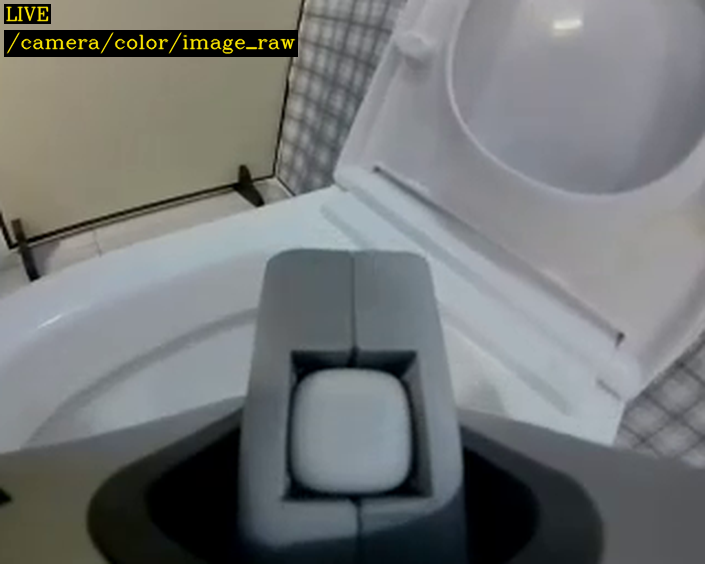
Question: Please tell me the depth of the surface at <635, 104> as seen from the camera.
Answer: The camera is 0.218 metres from the surface at <635, 104>.

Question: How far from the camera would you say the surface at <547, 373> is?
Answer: It's about 0.241 metres away.

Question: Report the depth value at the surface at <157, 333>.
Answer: I'd say 0.246 metres.

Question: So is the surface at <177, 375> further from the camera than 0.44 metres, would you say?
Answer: no

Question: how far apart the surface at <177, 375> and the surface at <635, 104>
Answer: Somewhere around 0.499 metres.

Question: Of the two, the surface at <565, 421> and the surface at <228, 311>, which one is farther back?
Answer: The surface at <228, 311> is the more distant one.

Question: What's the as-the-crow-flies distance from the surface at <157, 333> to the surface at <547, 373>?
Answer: It comes to 0.309 metres.

